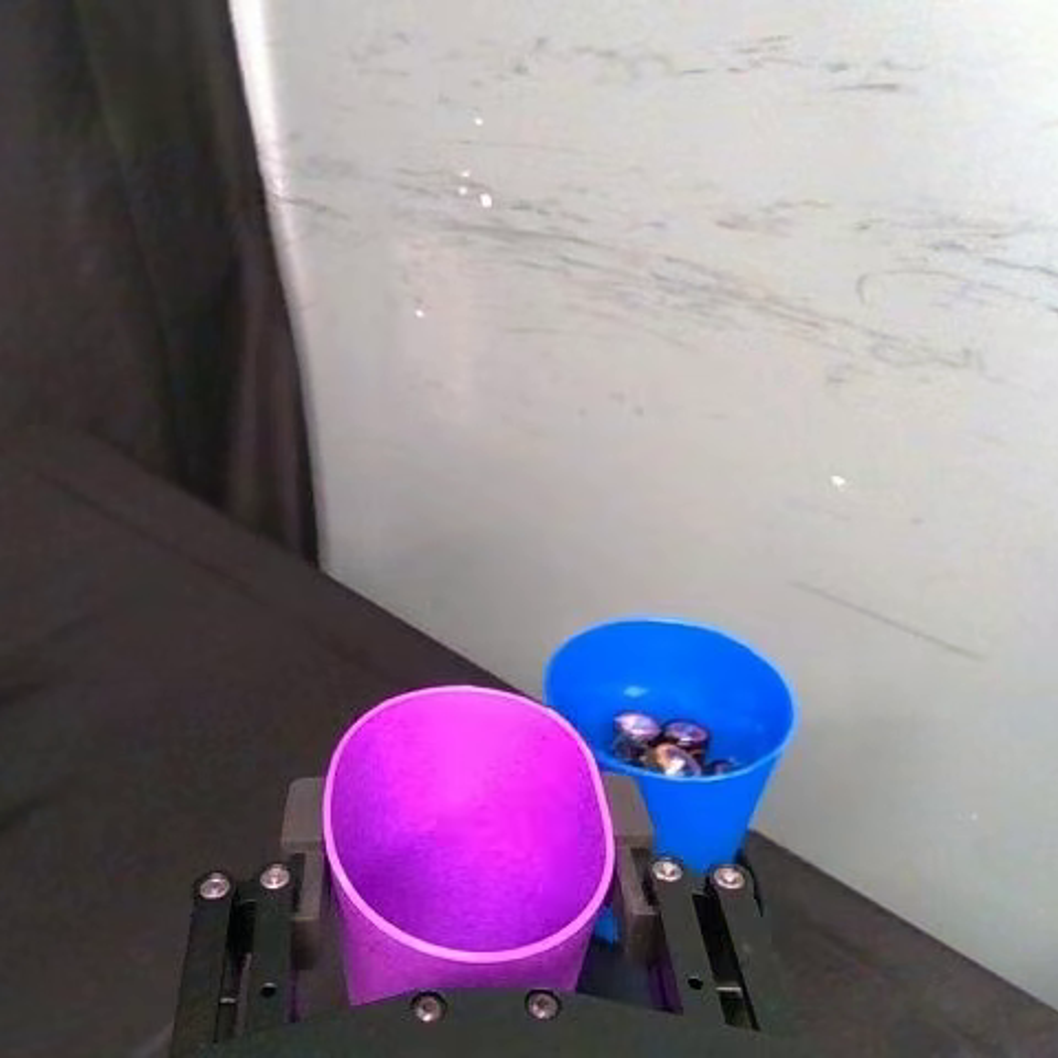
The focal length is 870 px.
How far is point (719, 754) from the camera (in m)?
0.246
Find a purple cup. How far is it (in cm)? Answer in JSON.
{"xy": [468, 825], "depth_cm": 17.2}
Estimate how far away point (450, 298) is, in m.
0.775
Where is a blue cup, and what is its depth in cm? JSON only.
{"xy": [668, 671], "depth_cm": 25.5}
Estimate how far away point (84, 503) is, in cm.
67.7
